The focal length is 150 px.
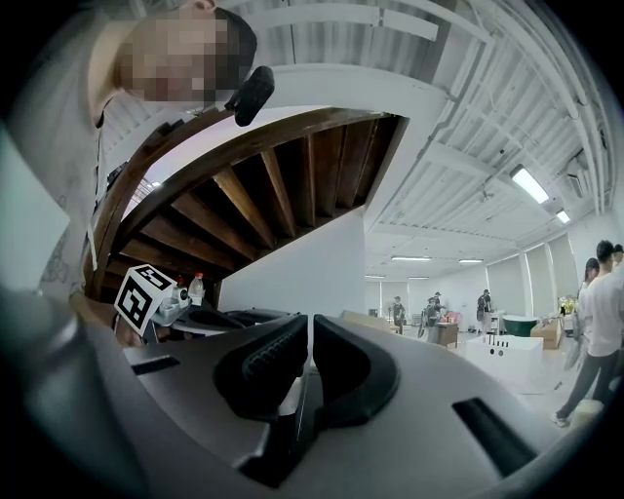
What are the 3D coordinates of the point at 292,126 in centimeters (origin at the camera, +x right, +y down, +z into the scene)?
(-11.0, -62.7, 64.0)

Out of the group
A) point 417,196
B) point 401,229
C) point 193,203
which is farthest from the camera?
point 401,229

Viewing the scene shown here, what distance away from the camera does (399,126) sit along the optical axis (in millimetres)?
861

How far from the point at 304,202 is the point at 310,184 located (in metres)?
0.250

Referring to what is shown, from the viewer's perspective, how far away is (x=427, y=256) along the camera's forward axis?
3538mm

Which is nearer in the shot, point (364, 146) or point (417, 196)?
point (364, 146)

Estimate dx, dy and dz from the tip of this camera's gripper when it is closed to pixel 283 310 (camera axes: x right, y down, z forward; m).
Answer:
(-0.331, 0.664, 1.478)

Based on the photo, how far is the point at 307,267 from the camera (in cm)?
171.2

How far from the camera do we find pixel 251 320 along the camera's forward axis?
104.4 cm

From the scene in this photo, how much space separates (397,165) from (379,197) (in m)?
0.474

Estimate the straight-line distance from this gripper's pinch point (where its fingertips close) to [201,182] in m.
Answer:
0.810

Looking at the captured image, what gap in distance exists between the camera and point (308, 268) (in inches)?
67.27

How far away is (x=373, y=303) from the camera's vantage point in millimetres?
4669

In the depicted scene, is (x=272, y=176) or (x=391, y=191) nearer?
(x=272, y=176)

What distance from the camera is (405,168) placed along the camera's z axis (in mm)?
1113

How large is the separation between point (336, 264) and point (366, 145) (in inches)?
49.58

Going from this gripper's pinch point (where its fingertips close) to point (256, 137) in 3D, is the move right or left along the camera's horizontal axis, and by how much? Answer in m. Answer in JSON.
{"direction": "left", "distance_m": 0.273}

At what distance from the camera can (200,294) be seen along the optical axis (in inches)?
20.98

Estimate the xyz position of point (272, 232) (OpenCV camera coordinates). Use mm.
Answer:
(-458, -165, 1632)

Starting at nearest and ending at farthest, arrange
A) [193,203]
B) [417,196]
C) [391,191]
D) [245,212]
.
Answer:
[193,203] < [245,212] < [391,191] < [417,196]

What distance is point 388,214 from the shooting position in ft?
7.493

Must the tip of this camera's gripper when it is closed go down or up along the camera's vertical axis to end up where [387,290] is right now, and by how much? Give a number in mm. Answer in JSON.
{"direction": "down", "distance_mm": 1506}

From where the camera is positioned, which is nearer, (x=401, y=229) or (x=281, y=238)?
(x=281, y=238)

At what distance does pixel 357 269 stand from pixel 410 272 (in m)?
4.237

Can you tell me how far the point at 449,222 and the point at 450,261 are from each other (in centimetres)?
279.1

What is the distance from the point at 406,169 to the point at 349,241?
1.023 m

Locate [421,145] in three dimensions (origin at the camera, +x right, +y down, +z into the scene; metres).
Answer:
(0.845, -0.791, 0.867)
